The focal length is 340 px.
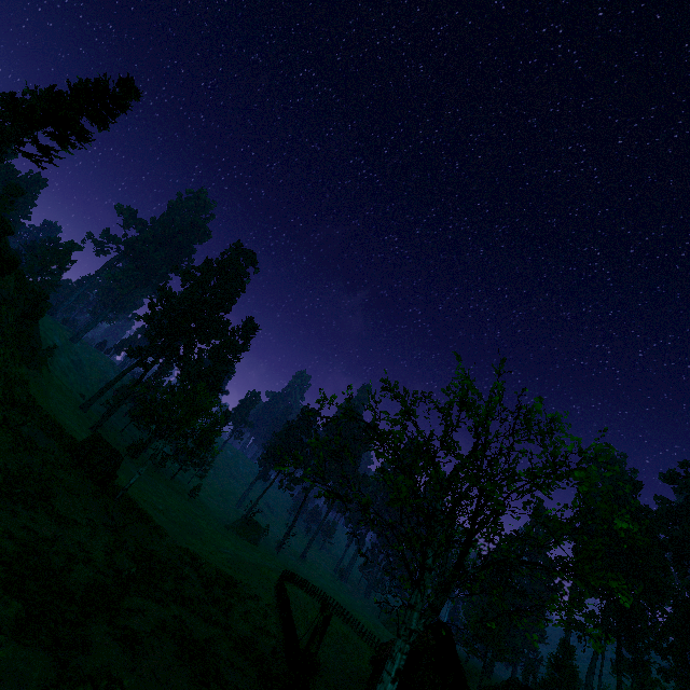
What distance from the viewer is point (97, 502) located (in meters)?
22.5

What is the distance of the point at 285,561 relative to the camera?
66.3 metres

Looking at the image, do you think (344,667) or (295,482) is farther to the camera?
(295,482)

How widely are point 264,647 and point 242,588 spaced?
10.3 metres

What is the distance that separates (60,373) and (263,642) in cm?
7058

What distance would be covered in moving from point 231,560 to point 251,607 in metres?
12.3

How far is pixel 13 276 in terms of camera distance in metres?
27.4

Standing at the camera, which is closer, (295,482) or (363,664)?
(363,664)

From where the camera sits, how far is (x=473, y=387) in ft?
50.2

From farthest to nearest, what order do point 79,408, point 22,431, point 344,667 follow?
point 79,408, point 344,667, point 22,431

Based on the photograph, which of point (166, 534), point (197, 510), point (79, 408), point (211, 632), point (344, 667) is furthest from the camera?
point (197, 510)

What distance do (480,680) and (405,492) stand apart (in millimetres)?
71016

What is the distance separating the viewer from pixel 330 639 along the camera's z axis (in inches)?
1542

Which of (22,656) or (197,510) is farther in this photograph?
(197,510)

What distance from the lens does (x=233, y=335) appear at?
7000 centimetres

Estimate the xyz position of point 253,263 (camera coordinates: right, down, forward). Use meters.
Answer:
(-19.34, -17.28, 73.25)

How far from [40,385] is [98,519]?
58.3 feet

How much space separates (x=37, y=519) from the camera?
54.0 ft

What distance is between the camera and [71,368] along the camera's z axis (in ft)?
249

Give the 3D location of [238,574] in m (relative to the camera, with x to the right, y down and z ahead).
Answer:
(-10.54, 22.74, 34.25)

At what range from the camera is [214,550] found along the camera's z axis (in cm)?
3878

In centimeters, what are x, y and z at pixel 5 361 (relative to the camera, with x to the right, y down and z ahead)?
(-2525, 124, 2569)

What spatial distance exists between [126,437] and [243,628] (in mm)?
59720
